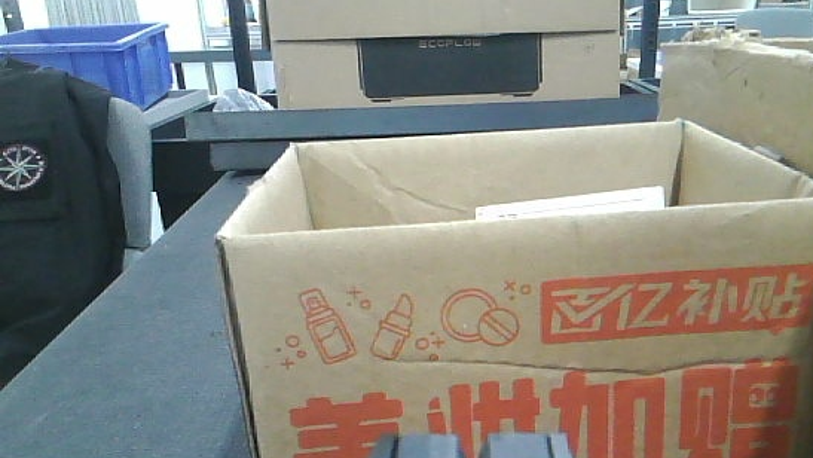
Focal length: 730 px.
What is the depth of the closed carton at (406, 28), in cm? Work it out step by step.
True size ~ 47.6 cm
Edge pixels: (269, 28), (619, 28)
Size in pixels = 619 - 269 = 350 px
Distance = focal length * true size / size in pixels = 730 * 47.6 / 350 = 99.3 cm
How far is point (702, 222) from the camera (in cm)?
24.8
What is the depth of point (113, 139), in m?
1.100
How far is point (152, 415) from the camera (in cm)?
44.6
